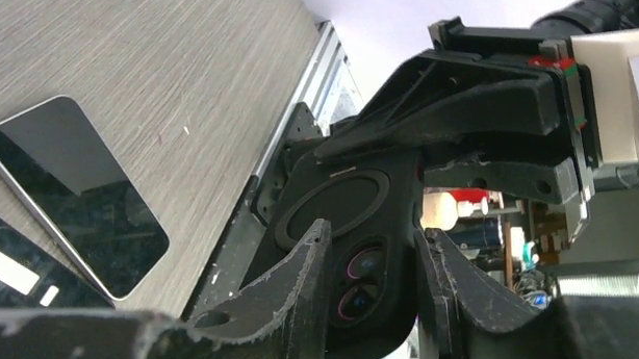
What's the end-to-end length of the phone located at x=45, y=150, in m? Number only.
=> 0.144
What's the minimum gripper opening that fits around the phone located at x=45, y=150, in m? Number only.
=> 0.068
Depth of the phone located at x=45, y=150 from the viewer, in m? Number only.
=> 0.300
